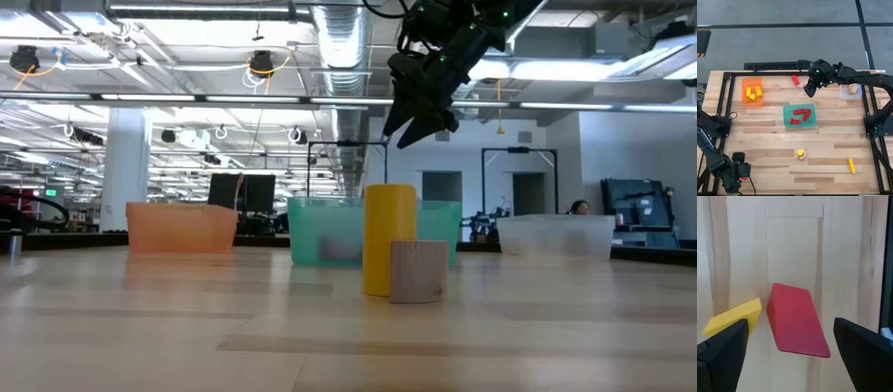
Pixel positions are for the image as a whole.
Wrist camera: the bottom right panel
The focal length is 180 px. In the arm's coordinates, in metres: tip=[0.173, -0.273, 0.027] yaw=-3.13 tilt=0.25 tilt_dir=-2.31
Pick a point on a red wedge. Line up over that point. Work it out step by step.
Red wedge: pixel (797, 320)
Spot straight below the gripper: (790, 326)
Offset right in the image ≈ 0.003 m
Offset up in the image ≈ 0.005 m
Image right, in the arm's axes = (cos(yaw), sin(yaw)) = (cos(-3.13), sin(-3.13)) = (-1.000, -0.012)
Image up, in the arm's axes = (-sin(yaw), cos(yaw)) = (0.012, -1.000)
Move = offset right × image right + offset up × image up = 0.003 × (-1.000, -0.012) + 0.005 × (0.012, -1.000) = (-0.003, -0.005) m
Target = tip + move = (0.173, -0.273) + (-0.003, -0.005) = (0.170, -0.278) m
Distance to move = √((-0.003)² + (-0.005)²) = 0.006 m
Lined up before moving (within 0.02 m)? 0.006 < 0.02, so yes
